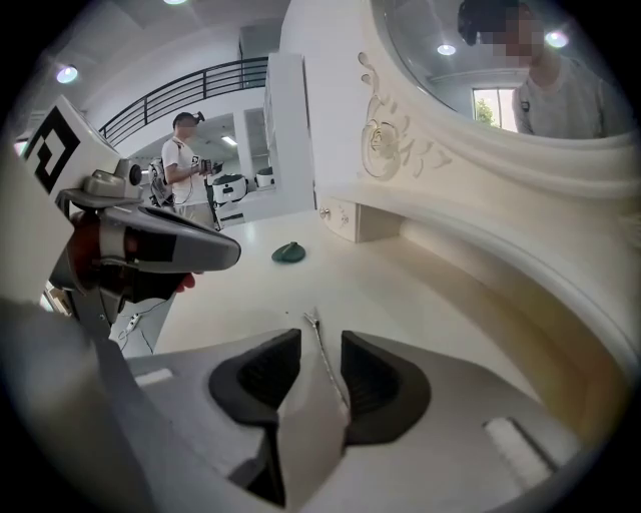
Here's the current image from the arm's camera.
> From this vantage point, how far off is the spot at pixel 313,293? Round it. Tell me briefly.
Somewhere near 17 cm.
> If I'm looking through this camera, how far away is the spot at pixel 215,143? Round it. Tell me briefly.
Roughly 256 cm.
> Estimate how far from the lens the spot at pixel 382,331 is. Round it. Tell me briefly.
12 cm.
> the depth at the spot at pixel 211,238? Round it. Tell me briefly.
Around 10 cm.
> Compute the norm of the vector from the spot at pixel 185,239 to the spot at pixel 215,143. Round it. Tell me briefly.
~433 cm
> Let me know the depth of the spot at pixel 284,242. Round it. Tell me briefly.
I'd say 29 cm.
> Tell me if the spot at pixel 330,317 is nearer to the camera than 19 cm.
yes
